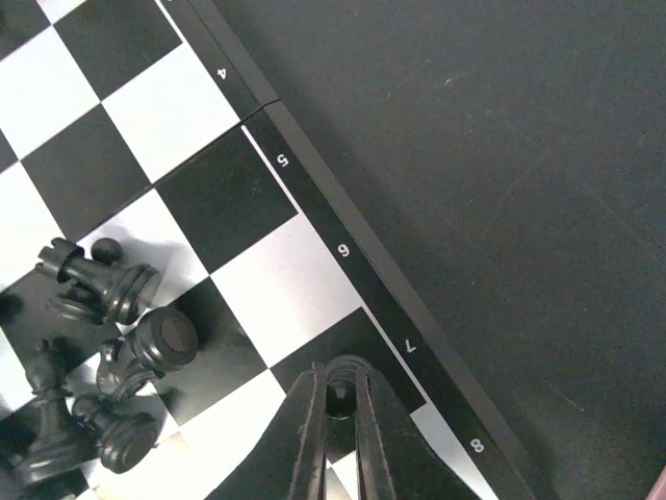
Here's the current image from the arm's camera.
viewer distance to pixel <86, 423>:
109 millimeters
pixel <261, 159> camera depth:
119 millimeters
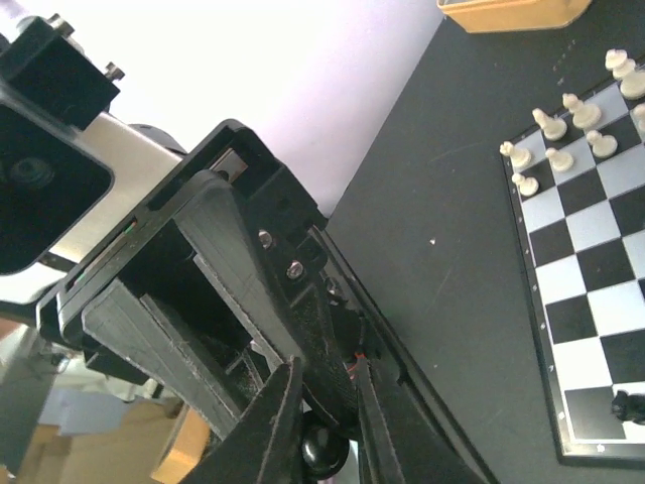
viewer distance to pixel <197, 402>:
101 millimeters
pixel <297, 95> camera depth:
659 millimeters
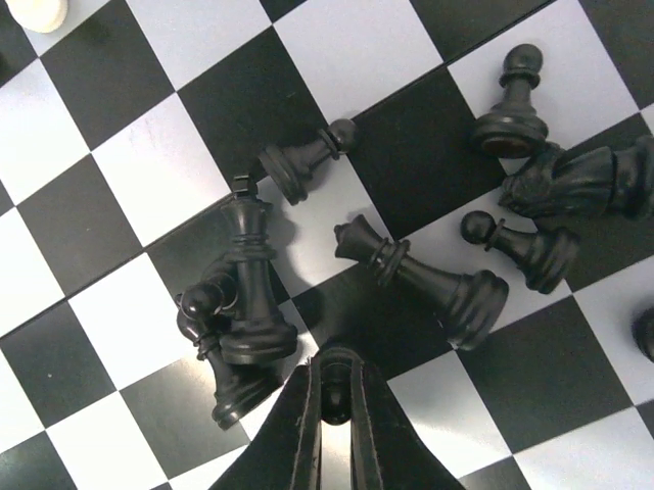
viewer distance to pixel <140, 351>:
118 millimeters
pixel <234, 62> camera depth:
105 millimeters
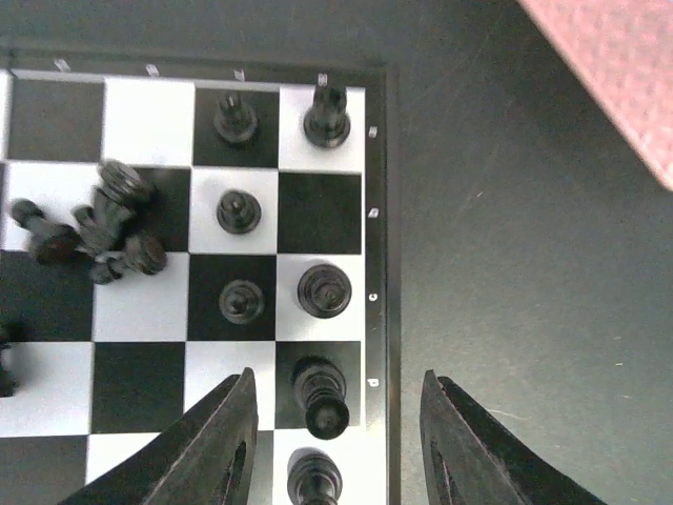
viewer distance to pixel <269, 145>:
154 millimeters
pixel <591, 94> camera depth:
187 millimeters
